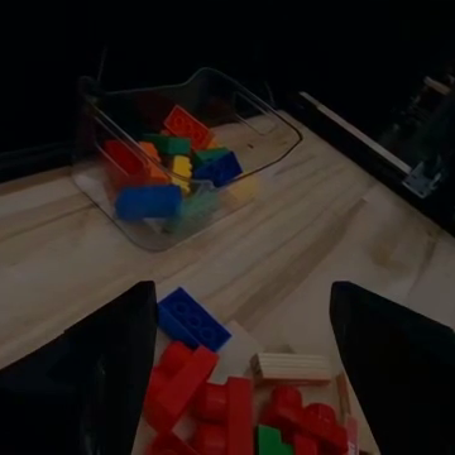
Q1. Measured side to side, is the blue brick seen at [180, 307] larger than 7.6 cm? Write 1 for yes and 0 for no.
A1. 0

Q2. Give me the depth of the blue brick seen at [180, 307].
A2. 36.2 cm

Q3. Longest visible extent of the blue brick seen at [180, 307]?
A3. 6.5 cm

